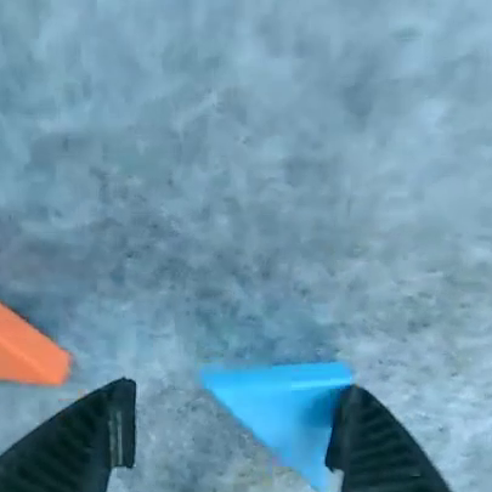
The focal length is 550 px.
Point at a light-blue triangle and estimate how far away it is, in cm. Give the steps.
Pixel: (286, 403)
Opposite edges: (258, 437), (332, 362)
Size in the image = sqrt((332 - 258)**2 + (437 - 362)**2) = 105 px
Real size ~ 2.4 cm
Distance from the camera = focal length * real size / size in the image = 550 * 2.4 / 105 = 12.6 cm
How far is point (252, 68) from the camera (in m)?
0.097
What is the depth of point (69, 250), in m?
0.113
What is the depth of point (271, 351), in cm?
12.2
